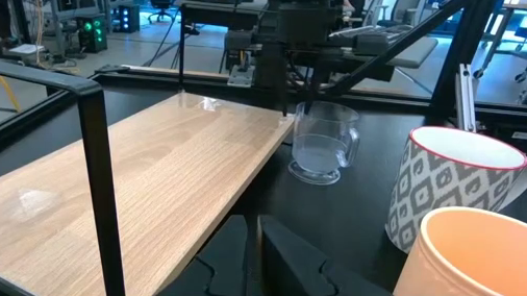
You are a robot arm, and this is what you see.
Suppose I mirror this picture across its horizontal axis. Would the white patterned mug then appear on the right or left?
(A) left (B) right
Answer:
B
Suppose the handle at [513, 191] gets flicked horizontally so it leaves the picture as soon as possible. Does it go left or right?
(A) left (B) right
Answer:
B
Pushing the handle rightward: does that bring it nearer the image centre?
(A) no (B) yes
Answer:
A
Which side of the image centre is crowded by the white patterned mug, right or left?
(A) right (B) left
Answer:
A
